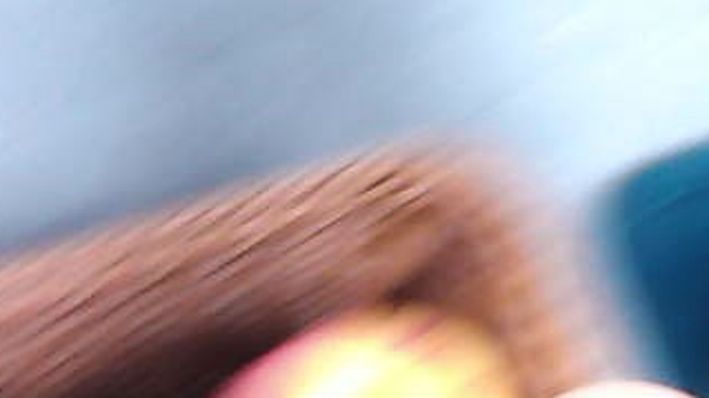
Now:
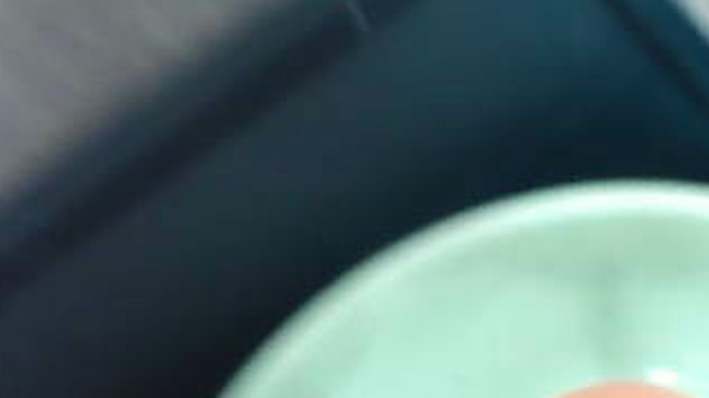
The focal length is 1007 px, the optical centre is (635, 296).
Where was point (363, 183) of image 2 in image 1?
out of view
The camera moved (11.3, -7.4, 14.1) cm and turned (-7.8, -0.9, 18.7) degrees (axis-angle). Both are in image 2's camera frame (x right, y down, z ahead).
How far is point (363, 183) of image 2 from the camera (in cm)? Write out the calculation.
In image 1: out of view, so can't triangulate
Depth ≈ 20.2 cm
